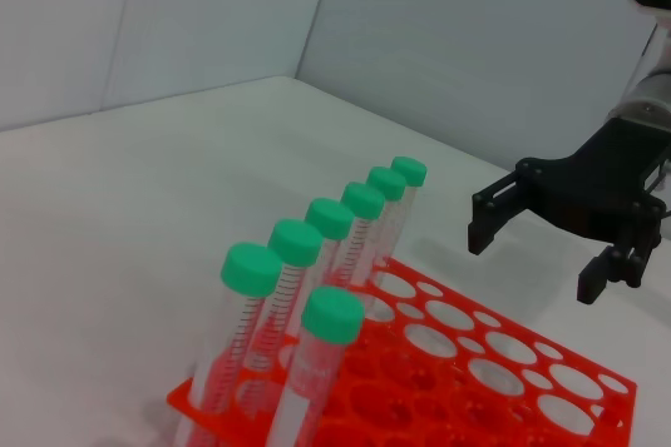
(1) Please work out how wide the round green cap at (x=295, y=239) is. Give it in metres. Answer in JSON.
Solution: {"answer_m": 0.020}
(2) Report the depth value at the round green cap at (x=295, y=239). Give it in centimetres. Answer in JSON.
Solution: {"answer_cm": 29.9}
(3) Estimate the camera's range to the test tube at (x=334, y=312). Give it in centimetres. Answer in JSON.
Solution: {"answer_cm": 25.5}
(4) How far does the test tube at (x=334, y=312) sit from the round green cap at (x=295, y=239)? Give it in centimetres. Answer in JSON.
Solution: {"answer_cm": 5.1}
